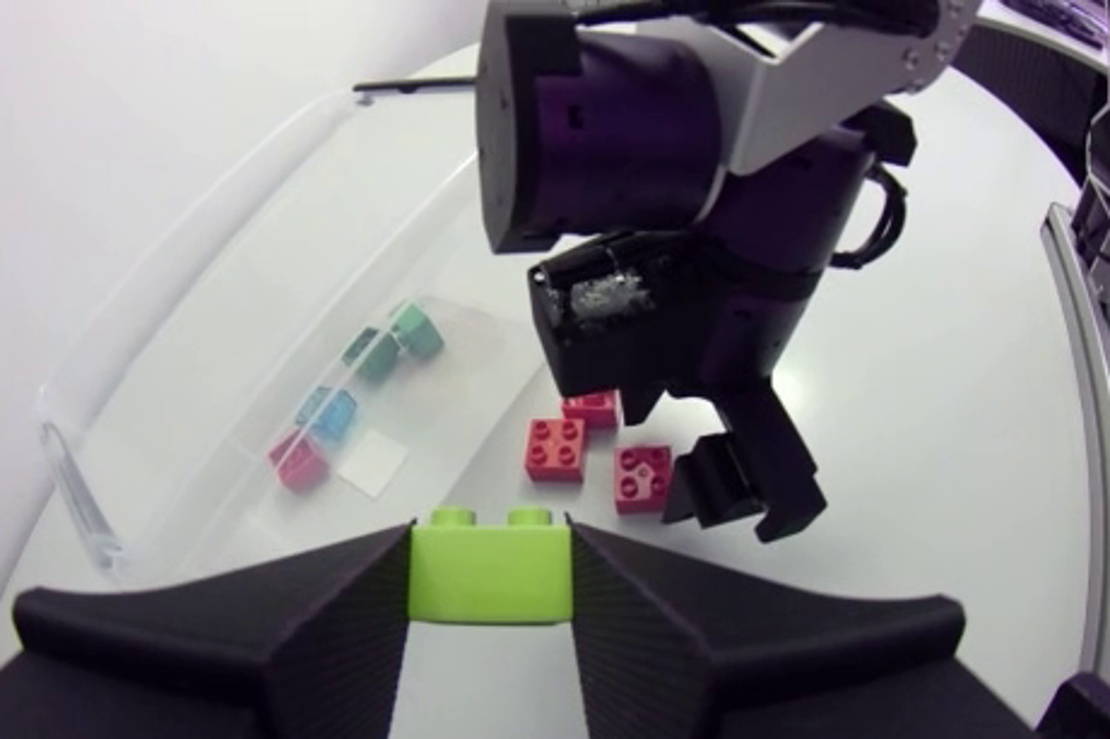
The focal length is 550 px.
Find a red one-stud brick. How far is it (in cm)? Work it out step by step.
Position in the image: (555, 434)
Endpoints: (555, 420), (555, 480)
Size in pixels = 480 − 420 = 60 px
Real size ≈ 3.5 cm
Distance from the camera = focal length × real size / size in pixels = 550 × 3.5 / 60 = 32.1 cm
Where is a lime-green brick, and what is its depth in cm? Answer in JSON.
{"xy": [487, 569], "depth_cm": 10.2}
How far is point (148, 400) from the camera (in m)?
0.488
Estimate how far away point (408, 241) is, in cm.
19.4
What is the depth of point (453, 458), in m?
0.343
